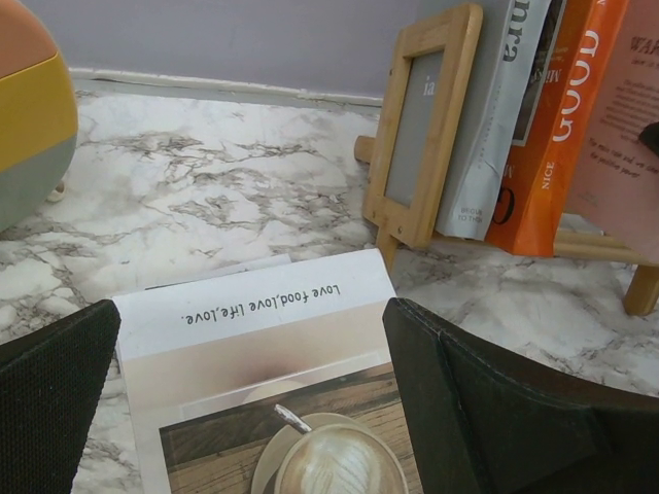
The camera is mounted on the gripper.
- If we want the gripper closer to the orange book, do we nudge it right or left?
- right
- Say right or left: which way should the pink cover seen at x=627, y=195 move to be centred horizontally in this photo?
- left
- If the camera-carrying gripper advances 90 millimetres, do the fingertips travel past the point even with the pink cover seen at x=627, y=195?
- no
